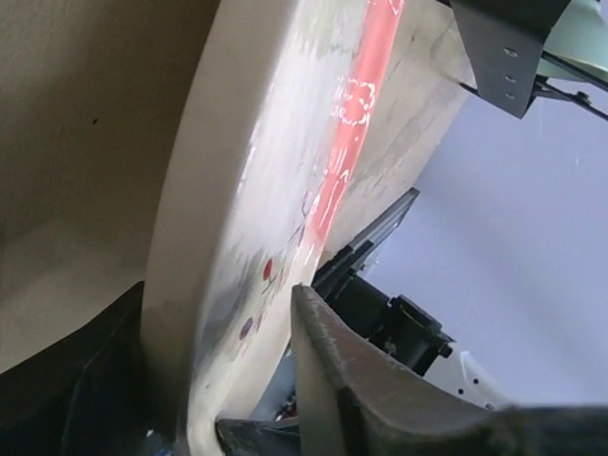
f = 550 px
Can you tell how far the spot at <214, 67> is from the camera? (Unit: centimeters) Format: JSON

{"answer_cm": 8.9}

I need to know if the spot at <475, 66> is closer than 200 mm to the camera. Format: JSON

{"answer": false}

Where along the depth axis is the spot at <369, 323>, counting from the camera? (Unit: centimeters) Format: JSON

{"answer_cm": 63.4}

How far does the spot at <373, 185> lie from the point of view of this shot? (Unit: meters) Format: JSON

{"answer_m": 0.539}

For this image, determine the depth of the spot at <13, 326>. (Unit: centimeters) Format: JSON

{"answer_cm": 15.7}

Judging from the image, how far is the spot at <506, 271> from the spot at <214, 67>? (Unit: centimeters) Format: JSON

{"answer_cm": 85.4}

